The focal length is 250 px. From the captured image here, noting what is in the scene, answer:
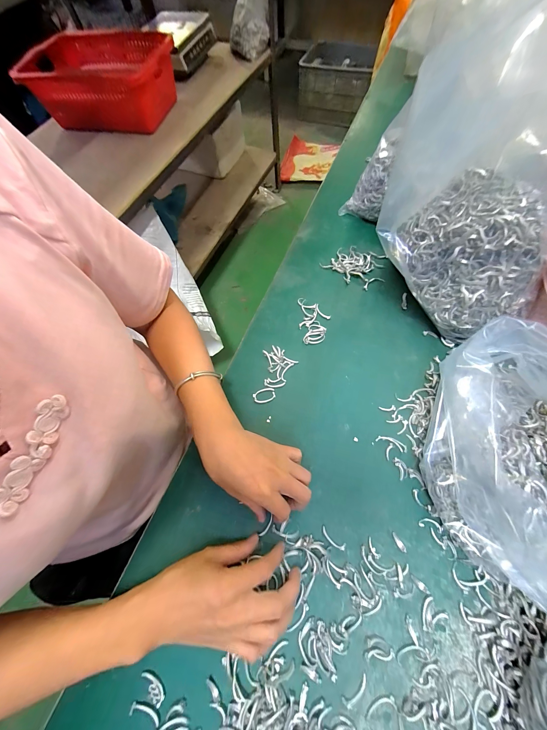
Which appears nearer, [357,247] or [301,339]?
[301,339]

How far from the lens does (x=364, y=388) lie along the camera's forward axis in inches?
13.75

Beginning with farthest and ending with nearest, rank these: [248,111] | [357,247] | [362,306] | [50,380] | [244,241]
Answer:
[248,111]
[244,241]
[357,247]
[362,306]
[50,380]

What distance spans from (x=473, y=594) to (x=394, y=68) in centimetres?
102.9

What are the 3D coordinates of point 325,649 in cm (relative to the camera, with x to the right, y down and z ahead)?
(5.1, 27.8, 24.5)

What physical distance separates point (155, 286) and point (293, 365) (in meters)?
0.206

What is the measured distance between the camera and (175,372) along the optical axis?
1.077 feet

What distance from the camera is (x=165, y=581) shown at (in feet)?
0.740

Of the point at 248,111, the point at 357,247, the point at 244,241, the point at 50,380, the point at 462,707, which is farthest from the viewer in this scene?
the point at 248,111

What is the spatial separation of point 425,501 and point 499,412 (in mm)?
129

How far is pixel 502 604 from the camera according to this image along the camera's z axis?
0.255m

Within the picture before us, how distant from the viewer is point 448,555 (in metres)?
0.275

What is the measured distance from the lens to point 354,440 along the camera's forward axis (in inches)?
12.64

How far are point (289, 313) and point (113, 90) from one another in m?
1.072

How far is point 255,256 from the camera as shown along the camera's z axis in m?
1.476

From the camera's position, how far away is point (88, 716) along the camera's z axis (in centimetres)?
23.1

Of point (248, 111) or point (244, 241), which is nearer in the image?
point (244, 241)

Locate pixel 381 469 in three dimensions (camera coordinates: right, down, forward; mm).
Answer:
(131, 127, 308)

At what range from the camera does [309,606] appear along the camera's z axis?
0.848 feet

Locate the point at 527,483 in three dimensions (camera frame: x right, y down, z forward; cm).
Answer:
(23.8, 11.1, 23.9)

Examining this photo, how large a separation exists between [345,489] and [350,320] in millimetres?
238

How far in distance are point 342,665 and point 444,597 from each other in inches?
4.78

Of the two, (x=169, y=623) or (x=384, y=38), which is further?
(x=384, y=38)
